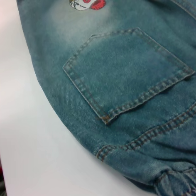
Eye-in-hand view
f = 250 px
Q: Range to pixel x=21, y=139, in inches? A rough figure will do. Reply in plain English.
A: Pixel x=21, y=139 sits 12 in from the camera.
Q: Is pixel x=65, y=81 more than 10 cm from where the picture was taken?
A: Yes.
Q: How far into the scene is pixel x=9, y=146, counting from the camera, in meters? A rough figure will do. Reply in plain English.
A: From the lens, pixel x=9, y=146 is about 0.30 m away.
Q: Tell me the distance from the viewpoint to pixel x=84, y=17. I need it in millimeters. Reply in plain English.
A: Pixel x=84, y=17 lies at roughly 401 mm from the camera.
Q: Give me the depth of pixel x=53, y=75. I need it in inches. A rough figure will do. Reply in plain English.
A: The camera sees pixel x=53, y=75 at a depth of 13 in.
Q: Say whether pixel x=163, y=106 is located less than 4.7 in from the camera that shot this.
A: No.
